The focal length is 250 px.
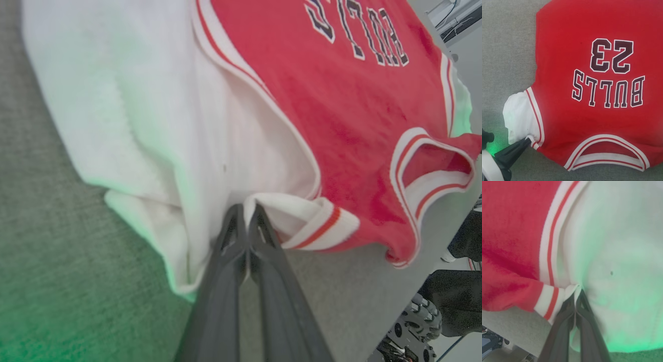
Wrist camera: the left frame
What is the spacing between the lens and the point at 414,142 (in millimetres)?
181

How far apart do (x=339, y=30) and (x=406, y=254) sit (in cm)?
16.1

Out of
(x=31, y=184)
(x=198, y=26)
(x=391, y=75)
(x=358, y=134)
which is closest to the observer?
(x=31, y=184)

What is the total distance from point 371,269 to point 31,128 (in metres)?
0.179

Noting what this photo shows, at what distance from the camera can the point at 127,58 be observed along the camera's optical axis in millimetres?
81

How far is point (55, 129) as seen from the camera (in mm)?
79

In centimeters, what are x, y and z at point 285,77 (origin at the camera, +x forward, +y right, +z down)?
(12.8, 2.4, -5.5)

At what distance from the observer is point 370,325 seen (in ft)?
0.471

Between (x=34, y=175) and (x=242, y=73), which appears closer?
(x=34, y=175)

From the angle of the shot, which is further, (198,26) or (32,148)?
(198,26)

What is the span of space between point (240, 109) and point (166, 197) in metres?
0.053

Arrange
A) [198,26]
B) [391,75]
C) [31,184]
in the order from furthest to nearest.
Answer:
[391,75], [198,26], [31,184]

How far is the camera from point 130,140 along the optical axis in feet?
0.268

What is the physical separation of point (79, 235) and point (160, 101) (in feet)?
0.164

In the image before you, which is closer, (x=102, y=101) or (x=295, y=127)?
(x=102, y=101)

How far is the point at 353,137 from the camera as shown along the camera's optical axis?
14.8cm

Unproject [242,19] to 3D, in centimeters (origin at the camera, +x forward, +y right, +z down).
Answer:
(12.3, 0.0, -8.3)

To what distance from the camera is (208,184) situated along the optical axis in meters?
0.093

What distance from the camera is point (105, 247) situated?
8.1 centimetres

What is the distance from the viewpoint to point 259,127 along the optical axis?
0.377 feet

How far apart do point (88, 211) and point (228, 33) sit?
0.098 meters

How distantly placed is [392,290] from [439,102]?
0.211m

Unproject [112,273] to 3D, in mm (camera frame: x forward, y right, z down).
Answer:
(81, -42, 30)
